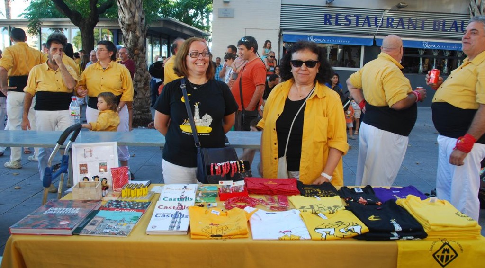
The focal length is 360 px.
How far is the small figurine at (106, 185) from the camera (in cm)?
254.1
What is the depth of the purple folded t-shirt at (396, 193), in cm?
250.3
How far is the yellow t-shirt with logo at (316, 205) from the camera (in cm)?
227.6
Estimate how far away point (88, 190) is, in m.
2.355
